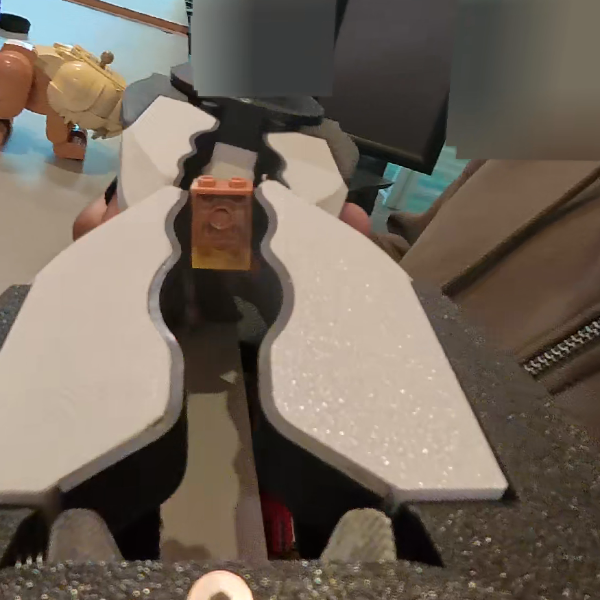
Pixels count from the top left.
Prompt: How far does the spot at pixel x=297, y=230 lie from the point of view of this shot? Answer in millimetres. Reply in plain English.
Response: The scene depth at the spot at pixel x=297, y=230 is 109 mm.

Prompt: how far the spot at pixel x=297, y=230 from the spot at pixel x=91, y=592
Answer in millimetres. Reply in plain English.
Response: From the spot at pixel x=297, y=230 to the spot at pixel x=91, y=592 it is 72 mm.

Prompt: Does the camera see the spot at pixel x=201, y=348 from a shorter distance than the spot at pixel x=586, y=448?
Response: no

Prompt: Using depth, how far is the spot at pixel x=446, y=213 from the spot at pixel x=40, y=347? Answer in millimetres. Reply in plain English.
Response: The spot at pixel x=40, y=347 lies at a distance from the spot at pixel x=446, y=213 of about 247 mm.

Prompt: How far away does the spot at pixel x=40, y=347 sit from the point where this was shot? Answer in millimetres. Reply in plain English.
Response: The camera sees the spot at pixel x=40, y=347 at a depth of 79 mm.

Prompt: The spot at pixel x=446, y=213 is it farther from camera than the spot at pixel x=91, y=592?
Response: yes

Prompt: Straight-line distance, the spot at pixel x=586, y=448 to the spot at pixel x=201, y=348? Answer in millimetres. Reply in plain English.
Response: The distance from the spot at pixel x=586, y=448 to the spot at pixel x=201, y=348 is 220 mm.

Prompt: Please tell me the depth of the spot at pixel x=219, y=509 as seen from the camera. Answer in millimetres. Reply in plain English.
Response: The estimated depth of the spot at pixel x=219, y=509 from the camera is 208 mm.

